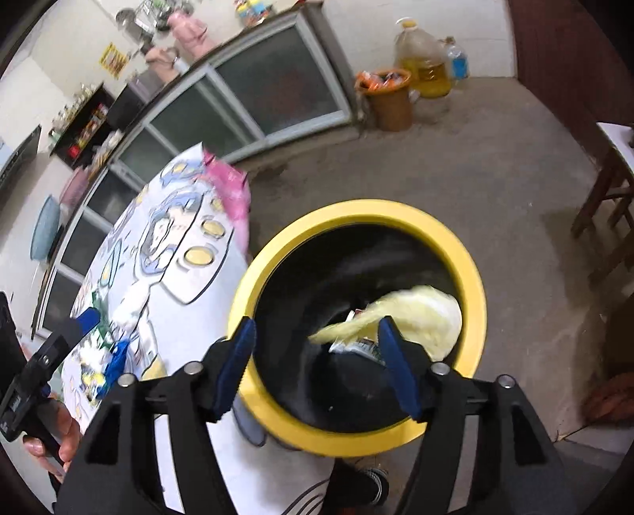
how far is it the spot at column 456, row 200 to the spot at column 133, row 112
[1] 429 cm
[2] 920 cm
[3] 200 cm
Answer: 3
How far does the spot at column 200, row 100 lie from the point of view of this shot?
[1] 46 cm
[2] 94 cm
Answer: 2
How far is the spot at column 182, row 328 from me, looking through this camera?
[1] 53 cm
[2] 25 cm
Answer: 2
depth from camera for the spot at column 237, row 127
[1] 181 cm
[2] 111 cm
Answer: 2
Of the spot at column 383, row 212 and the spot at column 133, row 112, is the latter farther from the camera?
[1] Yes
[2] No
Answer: 1
